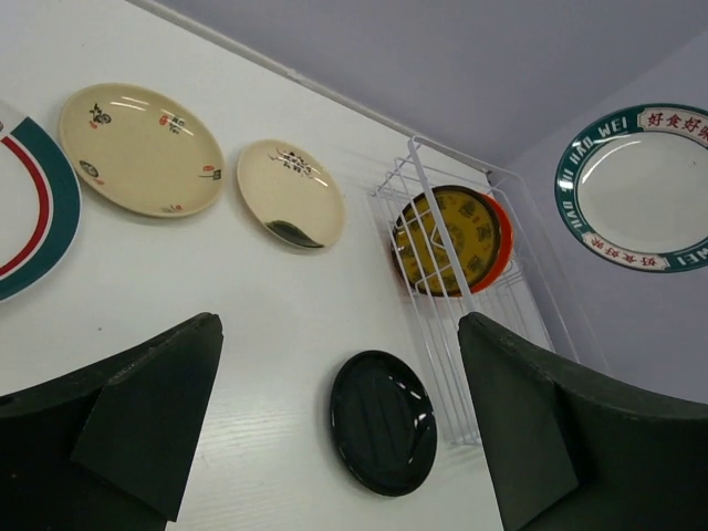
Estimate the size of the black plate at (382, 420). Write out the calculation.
Physical size ≈ 14.5 cm
Edges: (382, 352), (382, 495)
Size in pixels = 495 - 352 = 143 px
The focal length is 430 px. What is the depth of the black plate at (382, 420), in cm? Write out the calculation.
Depth = focal length · physical size / size in pixels = 430 · 14.5 / 143 = 43.6 cm
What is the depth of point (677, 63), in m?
0.754
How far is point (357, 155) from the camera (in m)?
0.664
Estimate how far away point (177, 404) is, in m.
0.114
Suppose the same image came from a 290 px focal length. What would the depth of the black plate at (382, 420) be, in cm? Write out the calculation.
Depth = focal length · physical size / size in pixels = 290 · 14.5 / 143 = 29.4 cm
